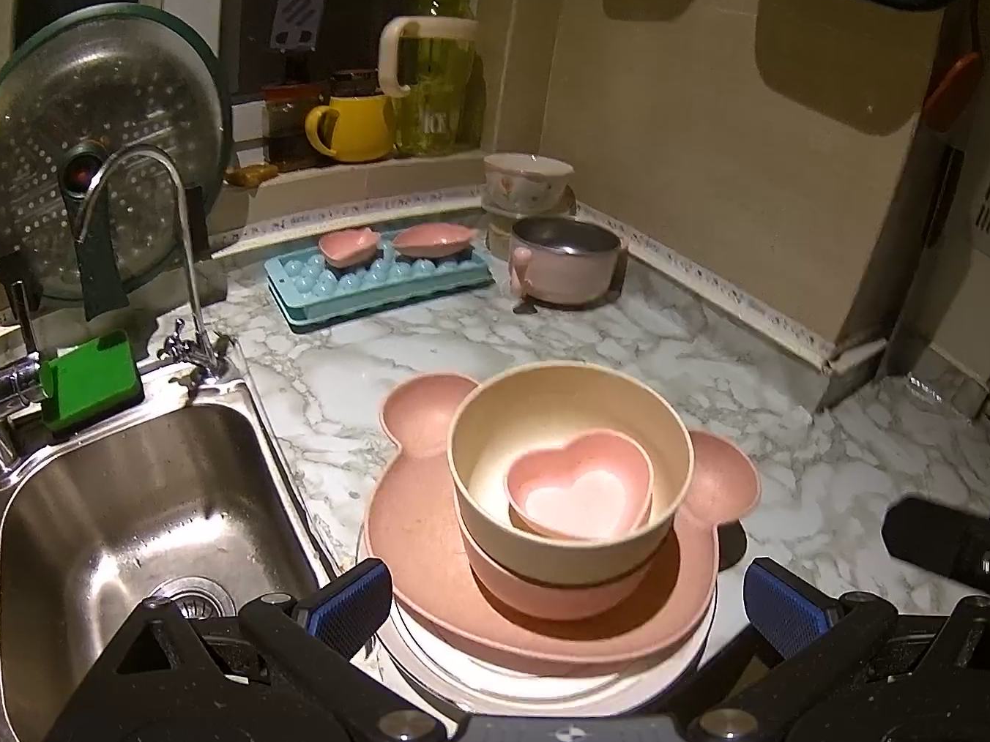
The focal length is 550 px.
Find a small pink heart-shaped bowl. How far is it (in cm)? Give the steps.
Position in the image: (578, 486)
Endpoints: (511, 504), (651, 475)
Apparent size = √((651 − 511)² + (504 − 475)²) = 143 px
True size ≈ 7.3 cm
Depth = focal length × true size / apparent size = 550 × 7.3 / 143 = 28.1 cm
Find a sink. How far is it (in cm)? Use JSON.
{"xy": [135, 501], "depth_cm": 42.9}
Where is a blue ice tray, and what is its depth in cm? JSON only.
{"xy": [377, 285], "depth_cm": 51.9}
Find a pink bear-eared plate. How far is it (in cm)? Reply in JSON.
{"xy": [421, 530], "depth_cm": 30.9}
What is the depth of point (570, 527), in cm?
27.8
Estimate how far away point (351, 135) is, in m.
0.53
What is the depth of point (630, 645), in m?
0.27
